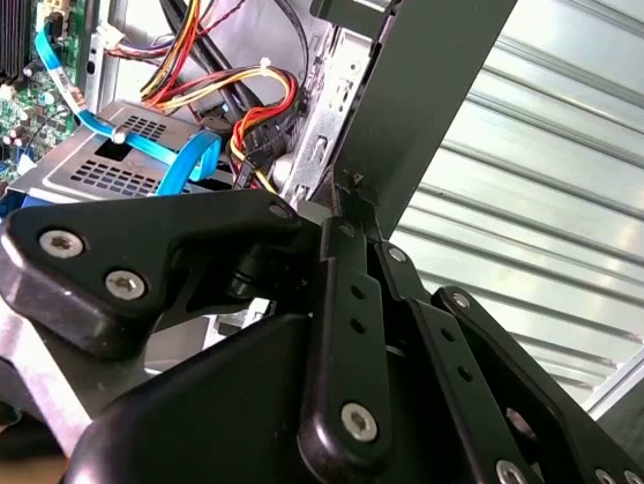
Find the depth of the point at <331, 324>. Report lengths in centimeters.
Answer:
8.3 centimetres
The point at <323, 367> to the point at <119, 298>, how far (centimeters)?
Answer:
3.4 centimetres
How far back from the lens is the point at <435, 146> (centimeters)?
Answer:
17.3 centimetres
What is the distance between the point at <435, 146> and the point at <352, 226>, measured point to point (centimeters)?
Answer:
6.6 centimetres
distance from camera to the point at <119, 298> (centimeters)?
Answer:
7.0 centimetres
Does the point at <323, 367> appear deeper in the image than the point at <142, 69>? Yes or no?
Answer:
no
Report the depth value at the point at <352, 226>. Report lengths in centimeters.
Answer:
12.7 centimetres
